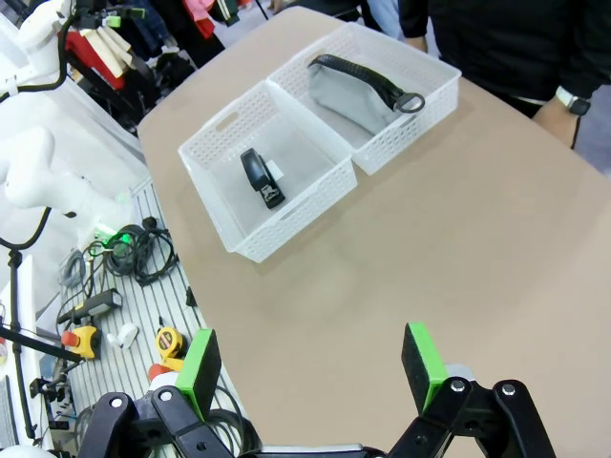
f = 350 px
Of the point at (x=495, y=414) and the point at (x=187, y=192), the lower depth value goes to the point at (x=495, y=414).
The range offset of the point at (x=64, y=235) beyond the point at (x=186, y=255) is 115.5 centimetres.
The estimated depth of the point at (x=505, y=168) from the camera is 42.8 centimetres.
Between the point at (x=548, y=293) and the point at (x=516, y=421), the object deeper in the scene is the point at (x=548, y=293).
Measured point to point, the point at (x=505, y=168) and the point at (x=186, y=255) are 53.4 centimetres apart.
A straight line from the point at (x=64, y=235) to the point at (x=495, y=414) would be 224.8 centimetres long.
